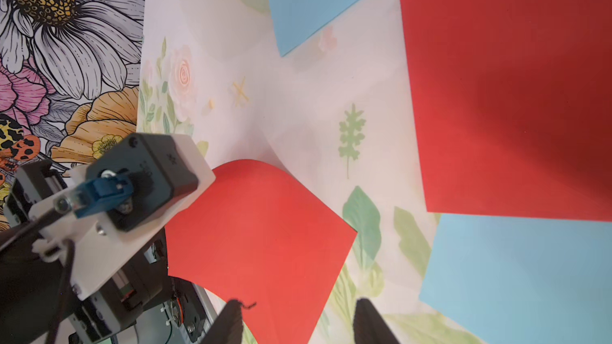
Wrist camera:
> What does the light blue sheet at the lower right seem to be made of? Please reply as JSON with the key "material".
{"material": "paper"}
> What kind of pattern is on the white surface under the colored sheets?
Printed leaves and flowers
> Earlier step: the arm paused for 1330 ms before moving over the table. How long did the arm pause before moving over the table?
The arm paused for 1330 ms.
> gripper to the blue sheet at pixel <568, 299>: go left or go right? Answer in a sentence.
I'd say right.
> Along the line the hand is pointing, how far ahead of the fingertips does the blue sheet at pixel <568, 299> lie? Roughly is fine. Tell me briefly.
Roughly 2 cm.
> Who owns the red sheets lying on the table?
I can't tell from the photo who owns the red sheets.
